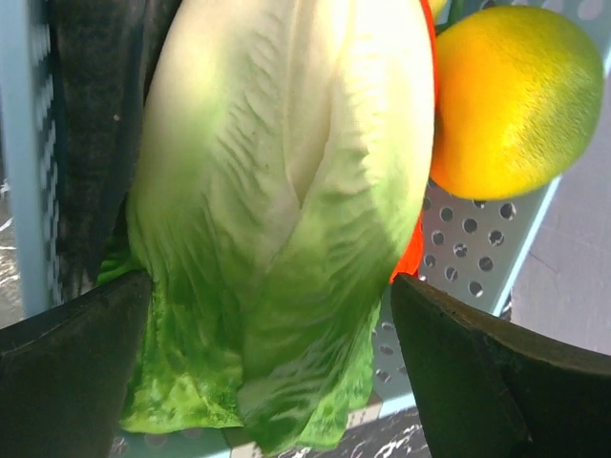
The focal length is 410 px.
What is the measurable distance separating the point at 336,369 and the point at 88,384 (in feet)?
0.23

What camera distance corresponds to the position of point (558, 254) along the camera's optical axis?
1.089ft

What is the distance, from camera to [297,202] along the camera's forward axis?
4.33 inches

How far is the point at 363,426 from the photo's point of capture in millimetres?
370

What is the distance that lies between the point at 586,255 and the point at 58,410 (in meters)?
0.34

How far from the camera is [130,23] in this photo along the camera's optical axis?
0.10m

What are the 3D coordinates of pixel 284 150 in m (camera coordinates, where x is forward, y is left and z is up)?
(0.107, 0.006, 0.020)

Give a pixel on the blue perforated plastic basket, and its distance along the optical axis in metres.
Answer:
(469, 248), 0.217 metres

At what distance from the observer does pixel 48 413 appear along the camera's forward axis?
0.265 ft

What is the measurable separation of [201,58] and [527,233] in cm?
16.4

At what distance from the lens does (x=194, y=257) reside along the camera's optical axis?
0.12m

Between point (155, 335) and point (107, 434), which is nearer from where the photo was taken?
point (107, 434)

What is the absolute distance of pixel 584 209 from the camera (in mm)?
291

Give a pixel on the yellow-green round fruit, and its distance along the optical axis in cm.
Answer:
(516,94), 15.0 cm

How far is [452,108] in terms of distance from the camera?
0.16 metres

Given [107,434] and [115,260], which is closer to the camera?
[107,434]

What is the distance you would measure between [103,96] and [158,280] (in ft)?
0.18

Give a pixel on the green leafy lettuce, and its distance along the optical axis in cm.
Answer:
(287, 191), 10.9 cm

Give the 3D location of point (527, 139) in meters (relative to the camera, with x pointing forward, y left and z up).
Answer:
(0.153, -0.079, 0.032)

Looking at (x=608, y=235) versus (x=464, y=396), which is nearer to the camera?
(x=464, y=396)
